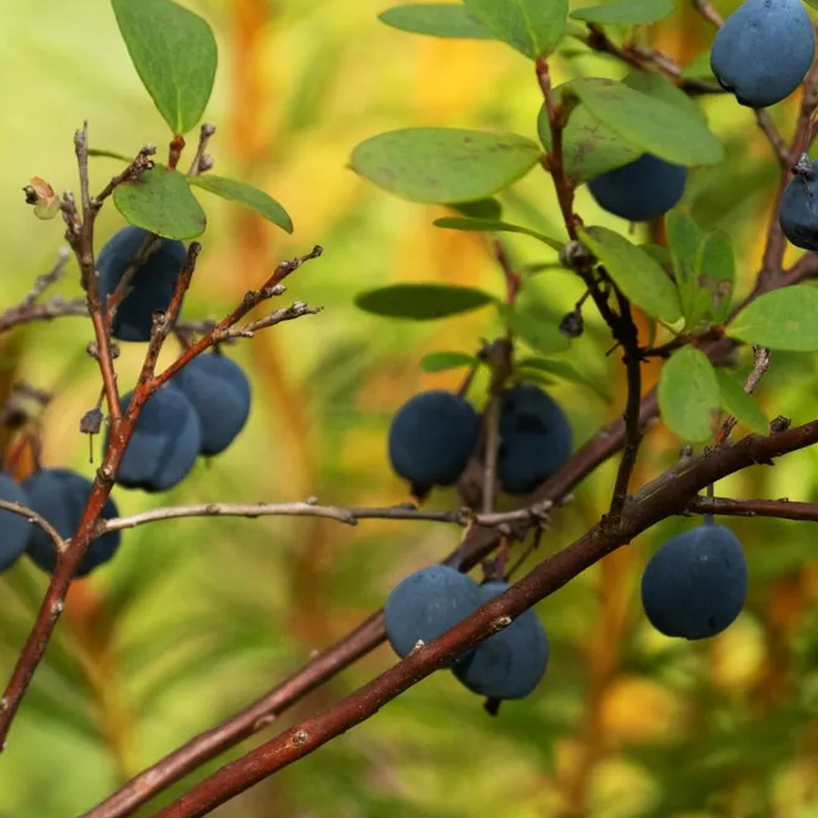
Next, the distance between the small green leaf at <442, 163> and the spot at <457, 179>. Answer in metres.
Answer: 0.003 metres
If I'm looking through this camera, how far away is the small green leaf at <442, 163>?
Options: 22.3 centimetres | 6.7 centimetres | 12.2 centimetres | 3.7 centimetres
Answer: 22.3 centimetres
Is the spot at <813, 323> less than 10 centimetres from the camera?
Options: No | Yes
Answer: No
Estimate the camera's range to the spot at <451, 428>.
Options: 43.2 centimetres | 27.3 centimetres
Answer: 27.3 centimetres
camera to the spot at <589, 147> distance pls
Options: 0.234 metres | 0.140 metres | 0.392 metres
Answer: 0.234 metres
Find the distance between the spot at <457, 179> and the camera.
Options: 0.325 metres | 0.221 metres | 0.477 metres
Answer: 0.221 metres
